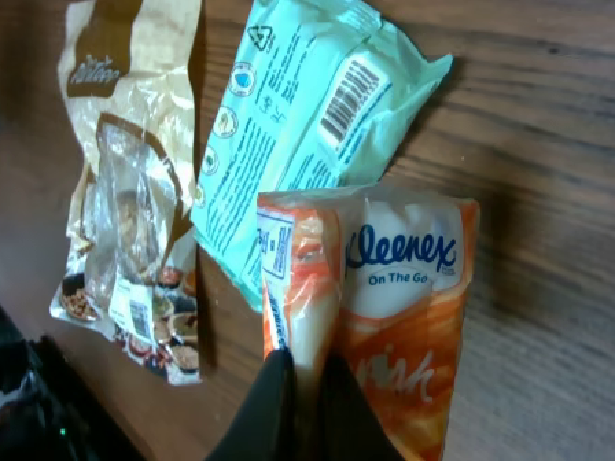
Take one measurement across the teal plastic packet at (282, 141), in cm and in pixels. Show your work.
True size ≈ 12.1 cm
Edges: (212, 255), (366, 6)
Size in pixels = √((366 - 212)² + (255 - 6)²) = 293 px
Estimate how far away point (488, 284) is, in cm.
14.4
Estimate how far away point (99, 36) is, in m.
0.252
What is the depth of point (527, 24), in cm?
12.1
